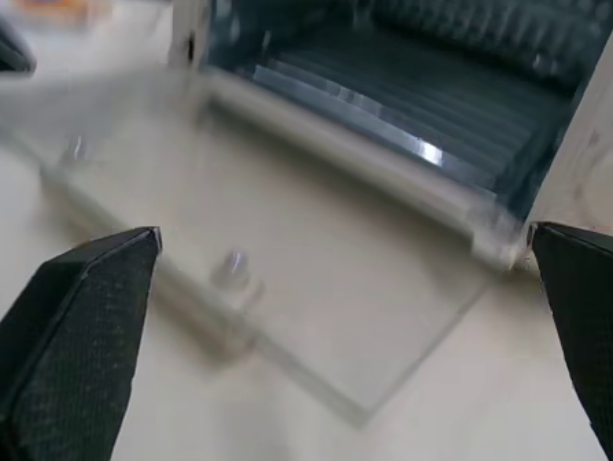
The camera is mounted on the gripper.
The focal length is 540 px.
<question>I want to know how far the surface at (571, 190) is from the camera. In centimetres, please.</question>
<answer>24.7 cm</answer>
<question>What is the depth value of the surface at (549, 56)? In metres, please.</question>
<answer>0.399 m</answer>
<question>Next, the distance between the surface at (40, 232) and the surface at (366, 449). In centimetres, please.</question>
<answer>18.6 cm</answer>
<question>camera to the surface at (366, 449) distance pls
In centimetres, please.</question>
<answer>19.6 cm</answer>
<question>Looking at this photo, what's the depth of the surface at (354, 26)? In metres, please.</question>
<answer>0.469 m</answer>
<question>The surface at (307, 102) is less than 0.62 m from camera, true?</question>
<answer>yep</answer>
